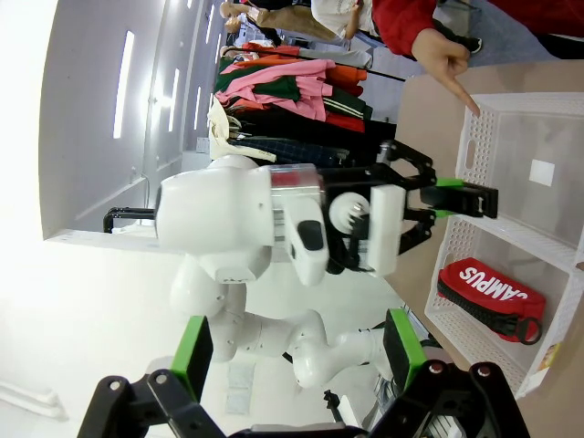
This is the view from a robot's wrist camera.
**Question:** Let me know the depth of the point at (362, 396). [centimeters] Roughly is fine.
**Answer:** 237

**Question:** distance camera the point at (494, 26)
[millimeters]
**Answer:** 1403

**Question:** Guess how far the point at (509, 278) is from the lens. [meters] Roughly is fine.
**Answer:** 0.46

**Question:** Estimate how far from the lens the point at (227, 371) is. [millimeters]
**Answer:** 1911

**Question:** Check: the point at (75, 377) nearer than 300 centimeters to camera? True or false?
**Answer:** True.

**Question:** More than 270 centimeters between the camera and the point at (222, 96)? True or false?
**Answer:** False.

